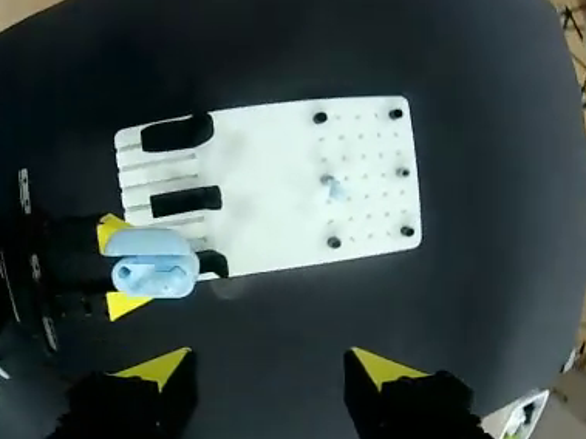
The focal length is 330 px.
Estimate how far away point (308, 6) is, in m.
0.28
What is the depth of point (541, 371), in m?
0.41
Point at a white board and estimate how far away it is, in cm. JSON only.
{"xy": [308, 186], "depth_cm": 30.6}
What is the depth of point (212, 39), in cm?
27.6
